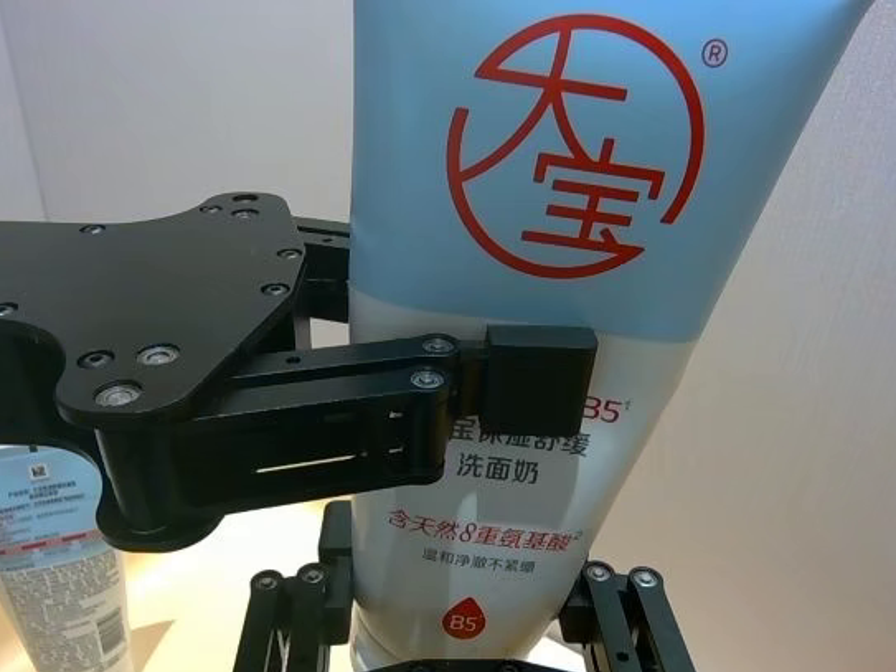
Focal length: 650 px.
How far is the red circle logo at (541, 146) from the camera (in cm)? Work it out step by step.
Actual span ≈ 3.8 cm
Endpoints: (448, 146), (703, 146)
Span in pixels = 703 - 448 = 255 px
Depth = focal length · actual span / span in pixels = 650 · 3.8 / 255 = 9.7 cm
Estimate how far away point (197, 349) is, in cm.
10.4
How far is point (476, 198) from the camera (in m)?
0.104
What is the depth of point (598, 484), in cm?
13.5
